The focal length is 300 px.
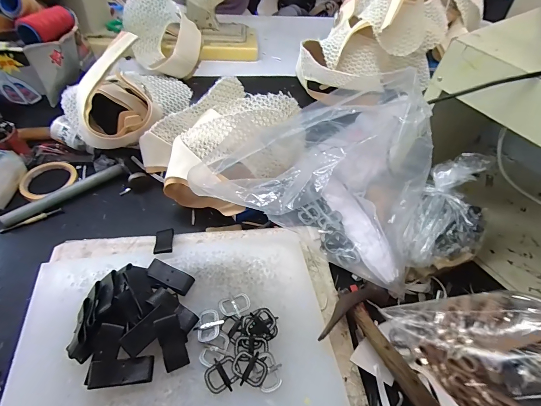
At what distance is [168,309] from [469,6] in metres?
0.888

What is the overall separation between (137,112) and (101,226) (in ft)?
0.701

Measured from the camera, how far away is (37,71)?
0.527m

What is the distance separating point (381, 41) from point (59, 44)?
59.8 centimetres

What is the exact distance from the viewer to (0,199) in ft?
1.658

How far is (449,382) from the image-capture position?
270 millimetres

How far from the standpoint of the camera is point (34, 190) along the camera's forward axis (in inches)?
20.47

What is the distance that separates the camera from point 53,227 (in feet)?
1.626

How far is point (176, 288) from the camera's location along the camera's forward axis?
1.257 feet

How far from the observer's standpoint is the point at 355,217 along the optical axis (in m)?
0.495

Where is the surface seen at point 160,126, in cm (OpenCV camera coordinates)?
(-18.7, -12.9, 50.9)

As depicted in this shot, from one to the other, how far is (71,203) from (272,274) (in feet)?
1.265

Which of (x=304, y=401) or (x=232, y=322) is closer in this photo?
(x=304, y=401)

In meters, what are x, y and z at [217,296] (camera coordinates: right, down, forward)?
(-0.070, 0.121, 0.391)

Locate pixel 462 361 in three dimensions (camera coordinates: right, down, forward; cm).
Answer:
(15.6, 13.0, 25.7)

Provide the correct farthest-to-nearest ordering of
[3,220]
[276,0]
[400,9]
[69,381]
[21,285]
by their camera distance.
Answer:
[276,0] > [400,9] > [3,220] > [21,285] > [69,381]

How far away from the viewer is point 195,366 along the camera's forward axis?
33.5 centimetres

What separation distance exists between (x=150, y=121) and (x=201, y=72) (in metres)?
0.212

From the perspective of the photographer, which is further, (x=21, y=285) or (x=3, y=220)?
(x=3, y=220)

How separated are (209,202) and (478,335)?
0.401 meters

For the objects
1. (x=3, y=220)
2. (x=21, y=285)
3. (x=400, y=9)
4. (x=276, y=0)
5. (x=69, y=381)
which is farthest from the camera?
(x=276, y=0)

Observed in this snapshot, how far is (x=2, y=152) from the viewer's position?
499 millimetres

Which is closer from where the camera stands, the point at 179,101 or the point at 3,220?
the point at 3,220
